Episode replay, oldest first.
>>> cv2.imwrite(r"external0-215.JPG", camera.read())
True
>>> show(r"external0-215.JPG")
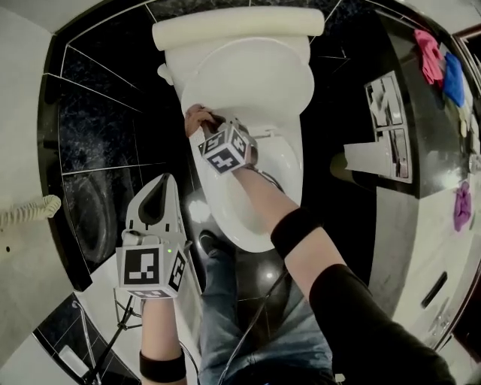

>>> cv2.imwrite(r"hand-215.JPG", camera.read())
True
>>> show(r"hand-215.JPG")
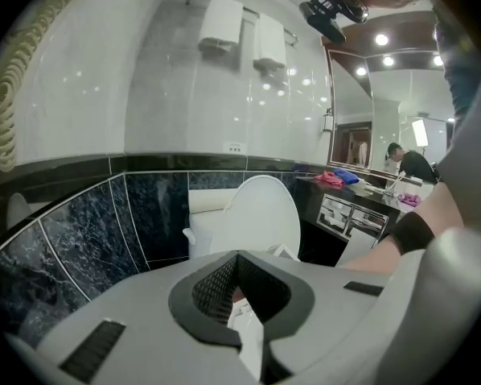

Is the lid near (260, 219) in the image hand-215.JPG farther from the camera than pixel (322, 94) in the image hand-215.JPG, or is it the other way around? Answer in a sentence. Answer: Pixel (322, 94) in the image hand-215.JPG is deeper.
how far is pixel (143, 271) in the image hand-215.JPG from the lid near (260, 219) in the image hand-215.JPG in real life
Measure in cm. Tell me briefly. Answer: approx 51.3 cm
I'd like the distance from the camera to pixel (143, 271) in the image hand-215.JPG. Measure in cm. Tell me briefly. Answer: Around 36.4 cm.
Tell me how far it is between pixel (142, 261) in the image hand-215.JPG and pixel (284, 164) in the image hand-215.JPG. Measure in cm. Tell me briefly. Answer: Roughly 80.6 cm.
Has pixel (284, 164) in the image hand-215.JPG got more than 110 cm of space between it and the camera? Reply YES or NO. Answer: NO
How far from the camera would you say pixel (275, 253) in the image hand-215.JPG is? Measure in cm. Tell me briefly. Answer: 18.5 cm from the camera.
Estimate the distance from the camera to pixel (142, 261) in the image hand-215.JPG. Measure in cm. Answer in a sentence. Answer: The depth is 38.4 cm.
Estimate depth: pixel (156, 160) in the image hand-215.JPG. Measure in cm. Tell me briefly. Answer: Looks like 35.1 cm.
